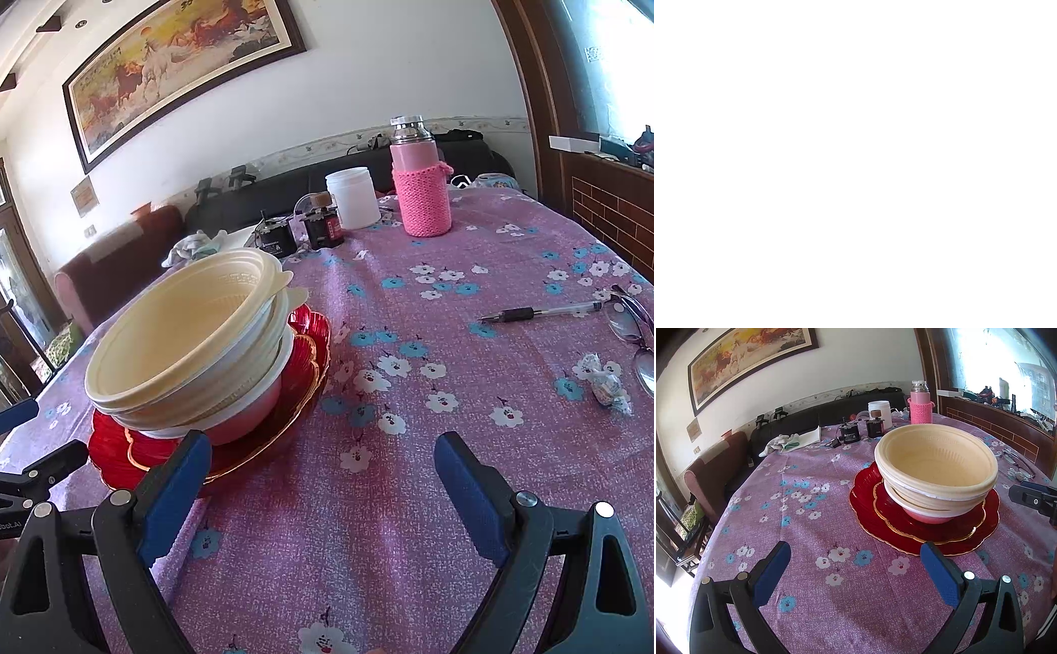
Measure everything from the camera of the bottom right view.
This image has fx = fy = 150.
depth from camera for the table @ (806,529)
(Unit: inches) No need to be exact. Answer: It's 9 in away.
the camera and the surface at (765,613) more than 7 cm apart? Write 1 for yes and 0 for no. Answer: 1
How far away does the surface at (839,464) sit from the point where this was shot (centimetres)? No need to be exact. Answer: Close to 36 cm.
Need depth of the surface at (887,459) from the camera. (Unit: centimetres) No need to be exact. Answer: I'd say 15 cm.
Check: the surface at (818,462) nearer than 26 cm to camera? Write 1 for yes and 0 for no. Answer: 0
